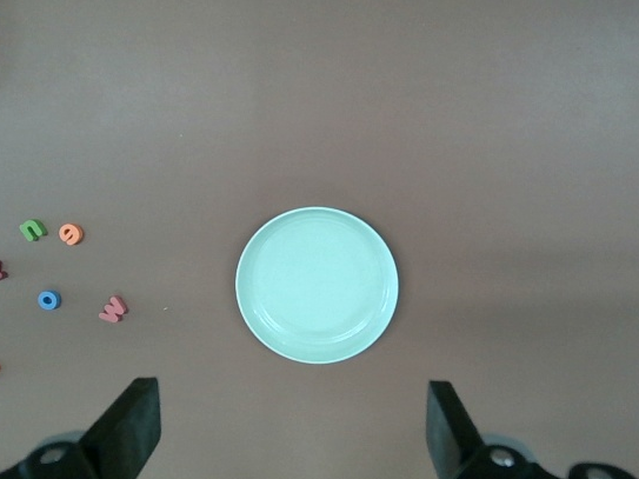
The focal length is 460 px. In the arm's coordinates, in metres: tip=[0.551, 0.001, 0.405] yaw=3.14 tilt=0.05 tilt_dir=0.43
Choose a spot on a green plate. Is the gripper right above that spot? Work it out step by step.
Green plate: pixel (317, 284)
Spot straight below the gripper: (330, 229)
Error right in the image: about -0.019 m
Error up in the image: about -0.070 m
Image right, in the arm's axes = (cos(yaw), sin(yaw)) = (cos(3.14), sin(3.14)) = (-1.000, 0.002)
Image up, in the arm's axes = (-sin(yaw), cos(yaw)) = (-0.002, -1.000)
Move = error right * image right + error up * image up = -0.019 * (-1.000, 0.002) + (-0.070) * (-0.002, -1.000) = (0.019, 0.070) m
Goal = tip + move = (0.551, 0.001) + (0.019, 0.070) = (0.570, 0.071) m
Length of the move = sqrt(0.019^2 + 0.070^2) = 0.073 m
Lined up (within 0.02 m)? 0.073 >= 0.02, so no
